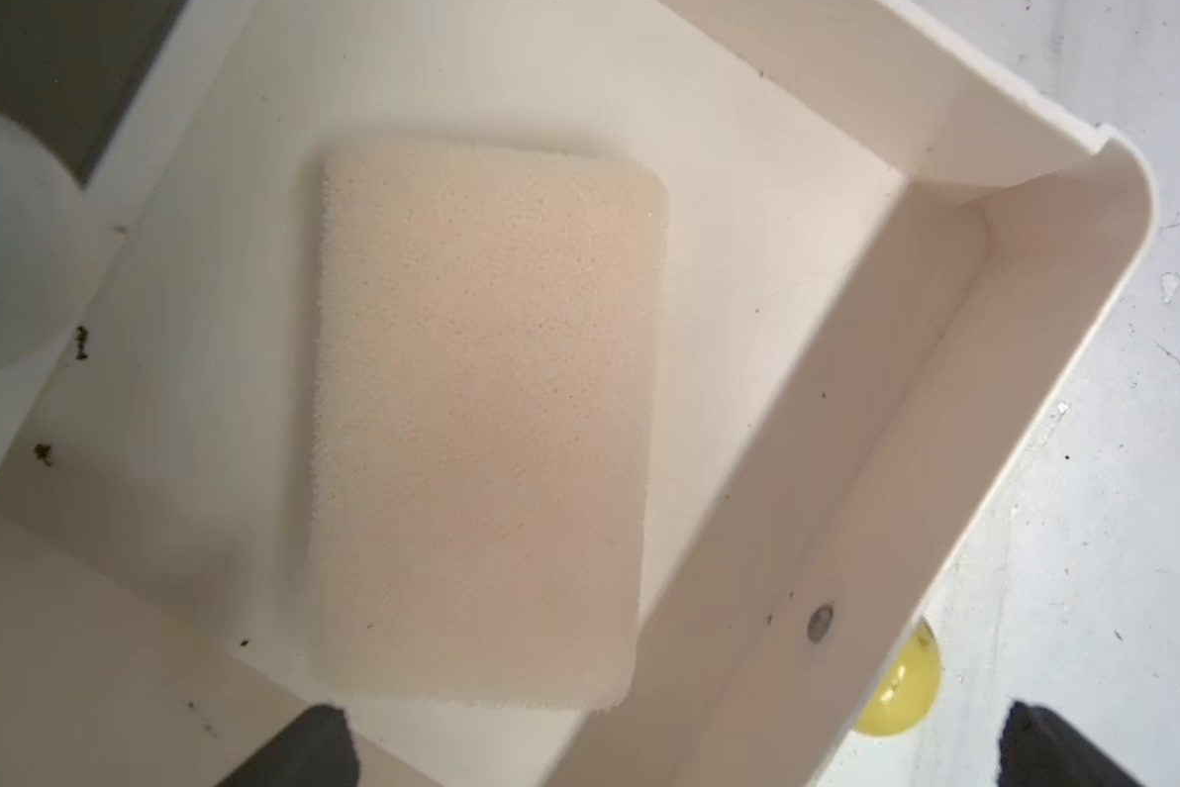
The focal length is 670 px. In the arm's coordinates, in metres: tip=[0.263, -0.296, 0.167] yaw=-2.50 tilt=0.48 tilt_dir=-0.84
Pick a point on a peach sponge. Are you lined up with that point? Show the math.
Peach sponge: pixel (481, 419)
Going straight down, the gripper lands at: (698, 579)
Gap right in the picture ≈ -0.045 m
Gap up in the picture ≈ 0.040 m
Picture right, in the arm's axes = (cos(yaw), sin(yaw)) = (cos(-2.50), sin(-2.50)) = (-0.801, -0.598)
Picture up, in the arm's axes = (-sin(yaw), cos(yaw)) = (0.598, -0.801)
Move = gap right × picture right + gap up × picture up = -0.045 × (-0.801, -0.598) + 0.040 × (0.598, -0.801) = (0.060, -0.005) m
New position = tip + move = (0.263, -0.296) + (0.060, -0.005) = (0.323, -0.301) m
Length of the move = √(0.060² + (-0.005)²) = 0.060 m
Lined up (within 0.02 m)? 0.060 ≥ 0.02, so no
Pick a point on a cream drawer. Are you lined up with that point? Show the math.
Cream drawer: pixel (1033, 273)
Going straight down, the gripper lands at: (698, 579)
Gap right in the picture ≈ 0.071 m
Gap up in the picture ≈ 0.068 m
Picture right, in the arm's axes = (cos(yaw), sin(yaw)) = (cos(-2.50), sin(-2.50)) = (-0.801, -0.598)
Picture up, in the arm's axes = (-sin(yaw), cos(yaw)) = (0.598, -0.801)
Move = gap right × picture right + gap up × picture up = 0.071 × (-0.801, -0.598) + 0.068 × (0.598, -0.801) = (-0.016, -0.097) m
New position = tip + move = (0.263, -0.296) + (-0.016, -0.097) = (0.247, -0.393) m
Length of the move = √((-0.016)² + (-0.097)²) = 0.098 m
Lined up (within 0.02 m)? 0.098 ≥ 0.02, so no
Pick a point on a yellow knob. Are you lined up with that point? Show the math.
Yellow knob: pixel (901, 697)
Going straight down, the gripper lands at: (698, 579)
Gap right in the picture ≈ 0.044 m
Gap up in the picture ≈ -0.015 m
Picture right, in the arm's axes = (cos(yaw), sin(yaw)) = (cos(-2.50), sin(-2.50)) = (-0.801, -0.598)
Picture up, in the arm's axes = (-sin(yaw), cos(yaw)) = (0.598, -0.801)
Move = gap right × picture right + gap up × picture up = 0.044 × (-0.801, -0.598) + (-0.015) × (0.598, -0.801) = (-0.044, -0.014) m
New position = tip + move = (0.263, -0.296) + (-0.044, -0.014) = (0.219, -0.310) m
Length of the move = √((-0.044)² + (-0.014)²) = 0.046 m
Lined up (within 0.02 m)? 0.046 ≥ 0.02, so no
